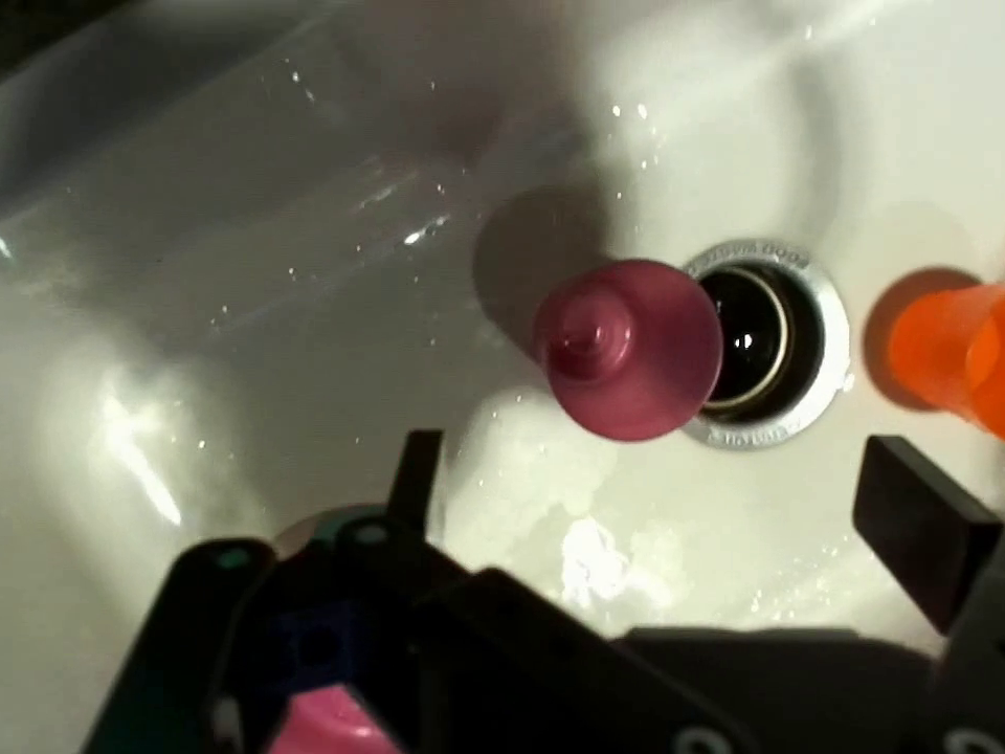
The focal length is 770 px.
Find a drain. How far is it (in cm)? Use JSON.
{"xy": [775, 296], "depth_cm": 40.7}
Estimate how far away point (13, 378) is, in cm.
32.9
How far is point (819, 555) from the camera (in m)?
0.426
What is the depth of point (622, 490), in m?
0.414
